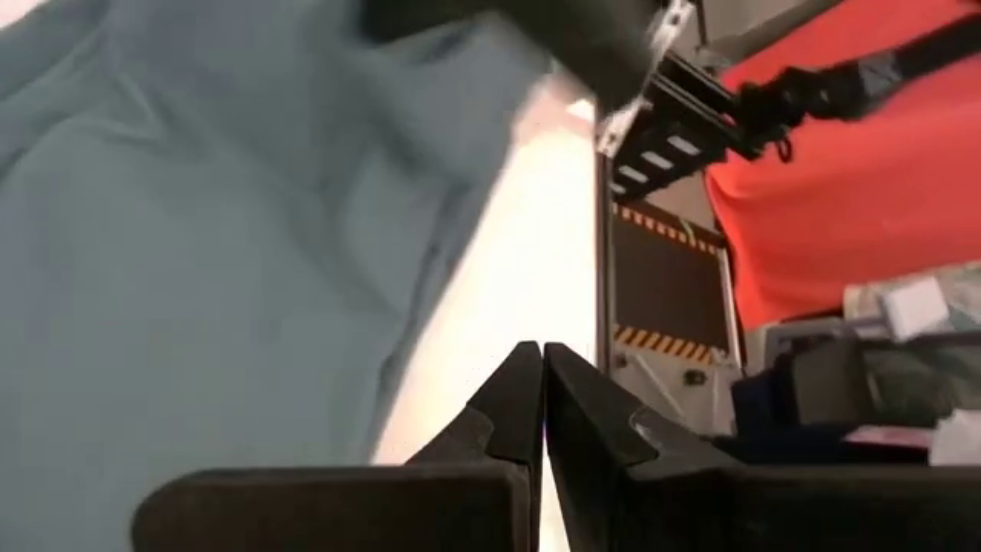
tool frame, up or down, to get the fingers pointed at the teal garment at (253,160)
up
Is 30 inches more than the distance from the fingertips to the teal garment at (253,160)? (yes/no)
yes
